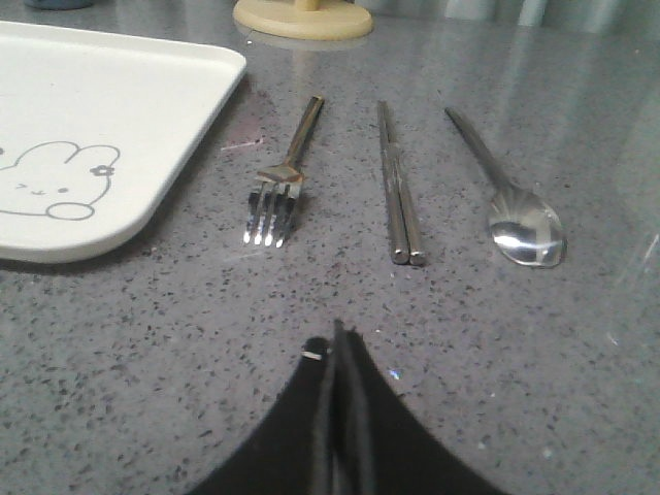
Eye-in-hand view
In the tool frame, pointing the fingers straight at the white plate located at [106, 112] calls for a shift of 0.141 metres to the left and 0.031 metres up.
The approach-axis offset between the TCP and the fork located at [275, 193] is 0.126 metres.
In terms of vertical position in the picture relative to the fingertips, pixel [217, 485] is further down.
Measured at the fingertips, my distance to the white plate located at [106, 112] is 0.266 metres.
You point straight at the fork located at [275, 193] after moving 0.027 metres to the left and 0.008 metres up.
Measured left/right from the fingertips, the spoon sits 0.092 metres to the right.
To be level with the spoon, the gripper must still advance 0.135 metres.
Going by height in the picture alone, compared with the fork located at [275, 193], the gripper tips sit lower.
